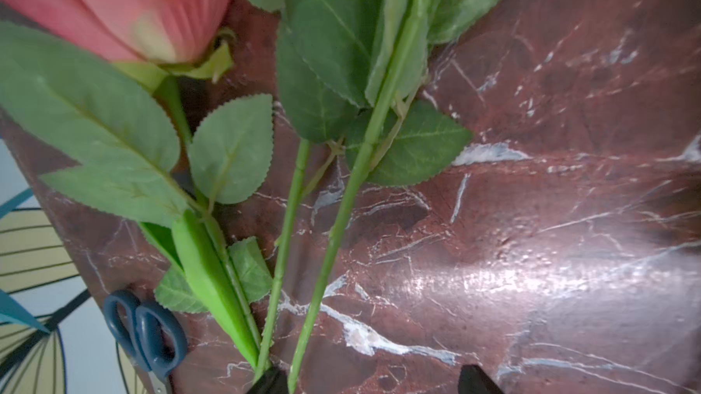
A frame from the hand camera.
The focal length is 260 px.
How far are the tips of the gripper jaws from the pink flower? Answer: 13.5 cm
